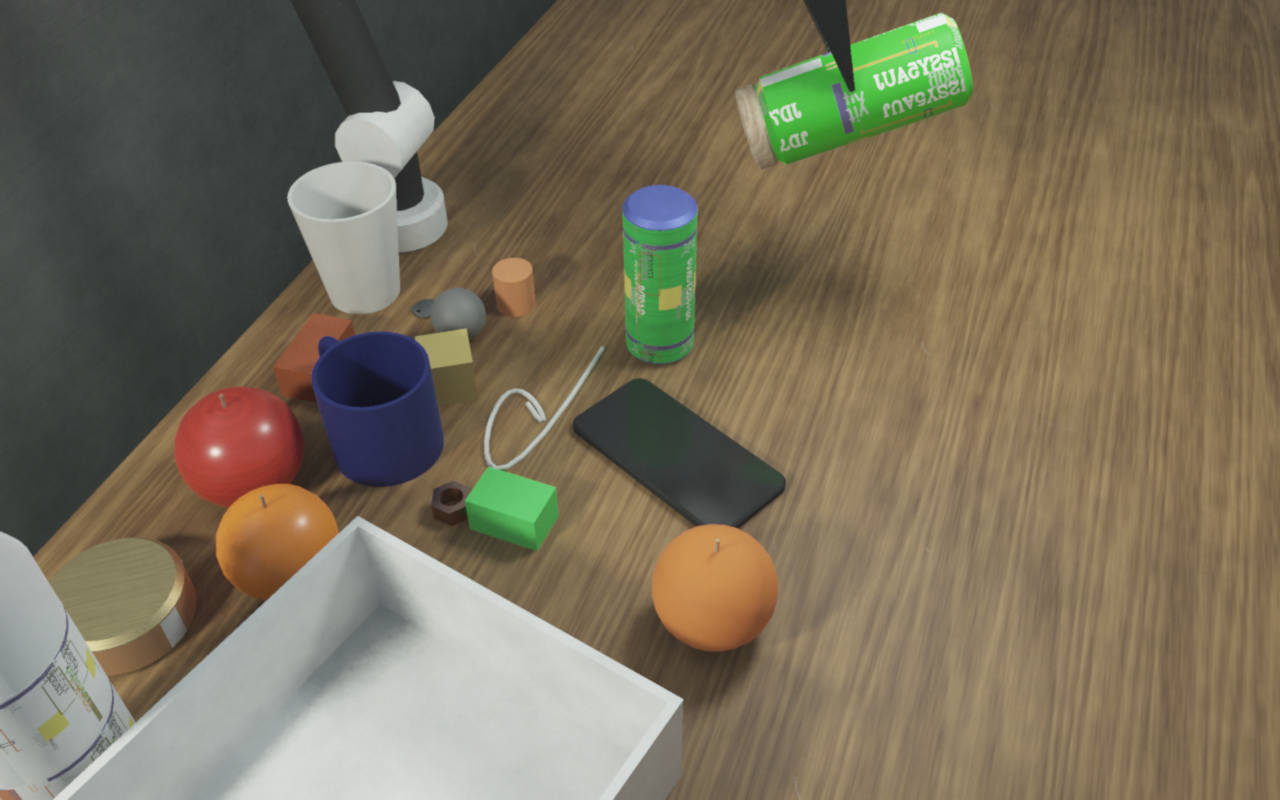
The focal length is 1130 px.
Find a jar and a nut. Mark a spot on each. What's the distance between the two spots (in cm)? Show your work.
Jar: pixel (879, 103), depth: about 76.4 cm
Nut: pixel (447, 496), depth: about 77.7 cm
Difference in the image plane: about 39.6 cm
Depth difference = 77.7 - 76.4 = 1.3 cm
Distance = sqrt(difference in the image plane^2 + depth difference^2) = sqrt(39.6^2 + 1.3^2) = 39.6 cm
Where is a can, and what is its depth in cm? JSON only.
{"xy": [127, 601], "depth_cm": 68.2}
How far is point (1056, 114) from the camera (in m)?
1.139
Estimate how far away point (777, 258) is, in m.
0.974
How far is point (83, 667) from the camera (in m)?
0.547
